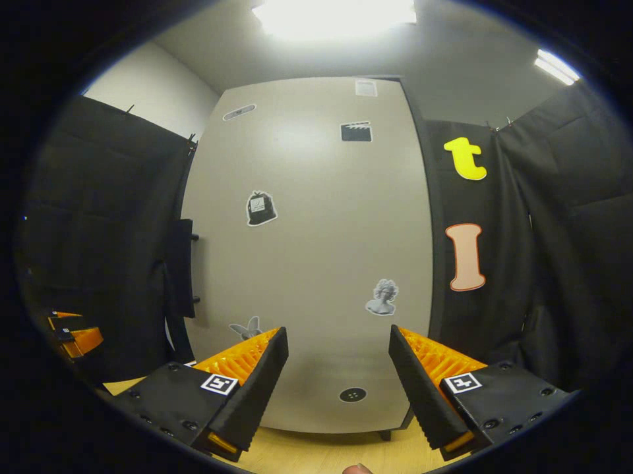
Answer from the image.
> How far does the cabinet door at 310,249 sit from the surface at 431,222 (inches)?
They're about 6.6 inches apart.
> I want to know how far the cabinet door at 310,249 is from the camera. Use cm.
Its depth is about 26.1 centimetres.
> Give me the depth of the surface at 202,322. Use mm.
About 255 millimetres from the camera.
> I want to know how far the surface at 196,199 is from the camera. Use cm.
30.6 centimetres from the camera.
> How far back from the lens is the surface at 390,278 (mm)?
246 millimetres, roughly.
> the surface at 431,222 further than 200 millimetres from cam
Yep.
